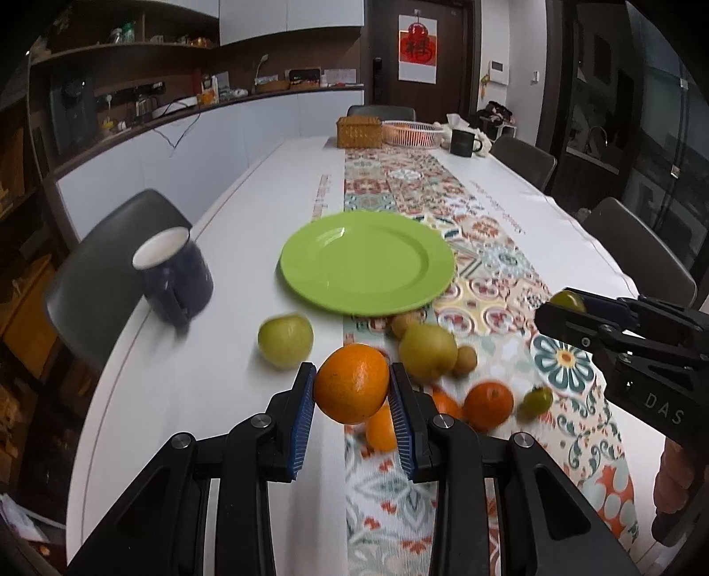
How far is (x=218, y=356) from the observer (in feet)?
0.816

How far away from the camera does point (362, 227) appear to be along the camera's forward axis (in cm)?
39.9

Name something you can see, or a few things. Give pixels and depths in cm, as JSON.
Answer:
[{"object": "dark blue mug", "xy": [176, 276], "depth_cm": 24.4}, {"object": "small green fruit", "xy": [537, 400], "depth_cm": 18.2}, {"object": "empty green plate", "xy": [367, 261], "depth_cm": 34.6}, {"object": "white basket", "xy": [412, 133], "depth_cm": 80.9}, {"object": "wicker box", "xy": [360, 131], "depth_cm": 79.5}, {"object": "green apple", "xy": [285, 340], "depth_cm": 21.4}]

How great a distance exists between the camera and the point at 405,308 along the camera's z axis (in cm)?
26.3

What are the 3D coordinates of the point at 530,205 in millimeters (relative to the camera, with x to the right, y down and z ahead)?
(435, -233, 531)

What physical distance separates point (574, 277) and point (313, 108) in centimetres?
189.2

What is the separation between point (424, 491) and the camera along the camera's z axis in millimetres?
160

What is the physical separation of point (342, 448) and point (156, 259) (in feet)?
0.936

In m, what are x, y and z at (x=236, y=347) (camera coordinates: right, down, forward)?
(-0.117, 0.047, 0.258)

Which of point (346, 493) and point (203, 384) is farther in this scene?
point (203, 384)

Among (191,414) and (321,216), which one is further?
(321,216)

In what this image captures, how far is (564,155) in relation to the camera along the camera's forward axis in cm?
131.1

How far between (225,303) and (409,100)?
7.916 feet

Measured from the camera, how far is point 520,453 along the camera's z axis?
5.6 cm

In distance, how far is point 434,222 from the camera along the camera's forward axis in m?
0.436

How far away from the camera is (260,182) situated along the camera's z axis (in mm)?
609

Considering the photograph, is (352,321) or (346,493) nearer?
(346,493)

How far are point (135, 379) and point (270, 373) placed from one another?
0.165 m
